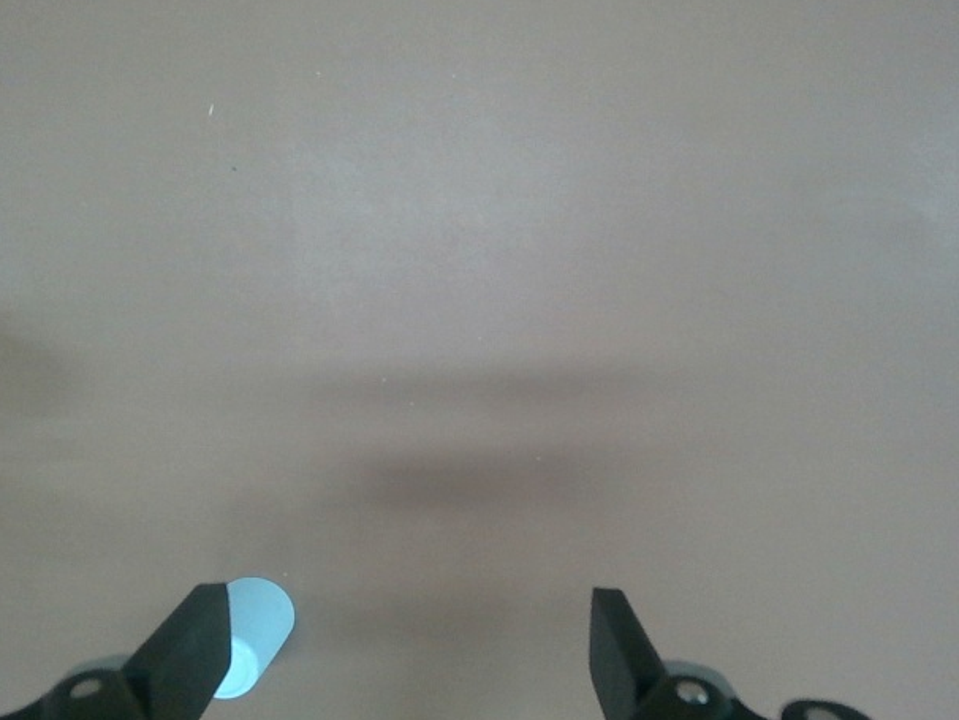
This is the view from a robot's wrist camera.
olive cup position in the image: olive cup not found
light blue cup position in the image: [258, 625]
